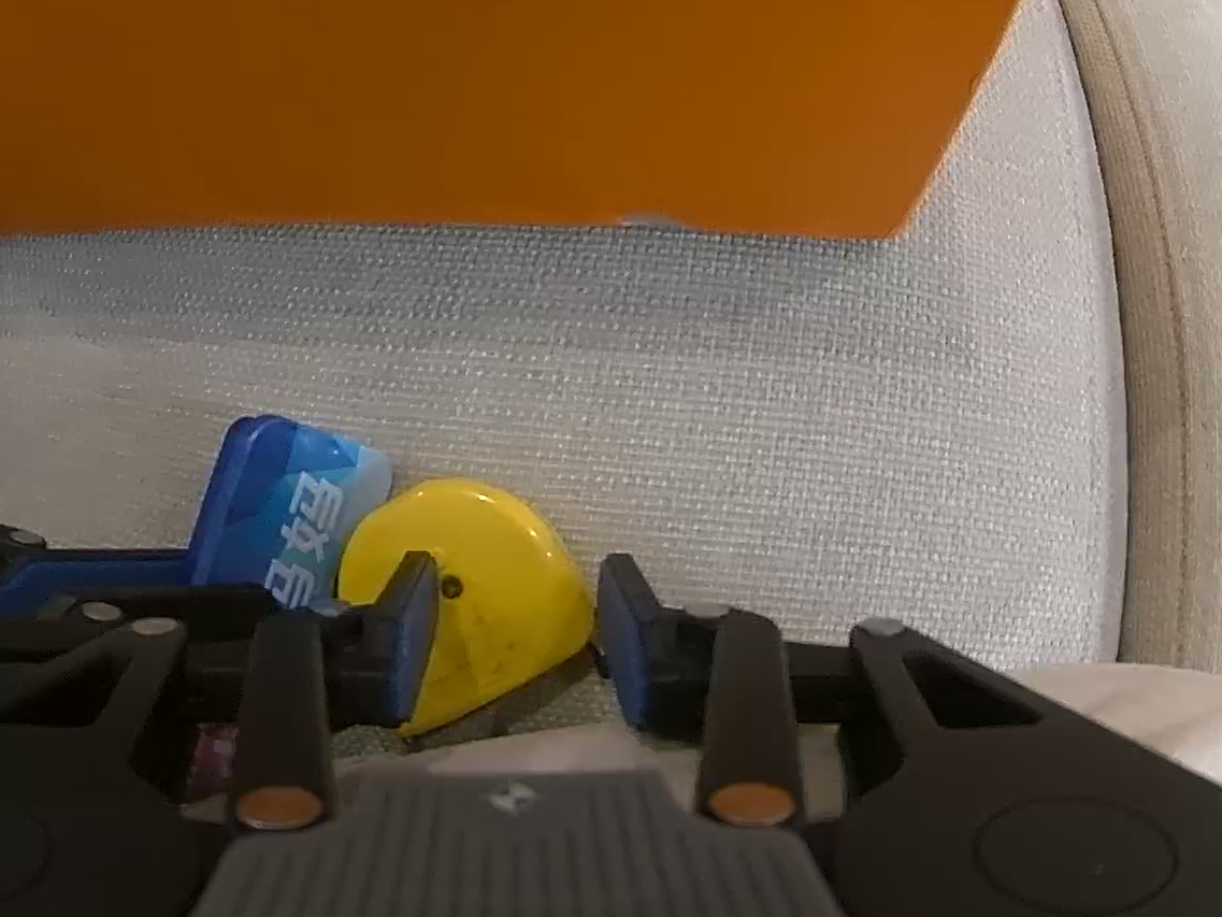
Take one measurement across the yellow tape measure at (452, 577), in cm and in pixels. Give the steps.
Actual size ~ 3.8 cm
Endpoints: (409, 490), (509, 691)
Size in the image = sqrt((509 - 409)**2 + (691 - 490)**2) = 225 px
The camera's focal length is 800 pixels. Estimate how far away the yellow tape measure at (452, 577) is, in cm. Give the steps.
Distance from the camera = focal length * actual size / size in the image = 800 * 3.8 / 225 = 13.5 cm
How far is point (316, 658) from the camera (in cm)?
8.1
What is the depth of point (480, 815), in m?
0.055
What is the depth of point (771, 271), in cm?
17.3
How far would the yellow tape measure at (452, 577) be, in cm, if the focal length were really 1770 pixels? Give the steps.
Distance from the camera = focal length * actual size / size in the image = 1770 * 3.8 / 225 = 29.9 cm
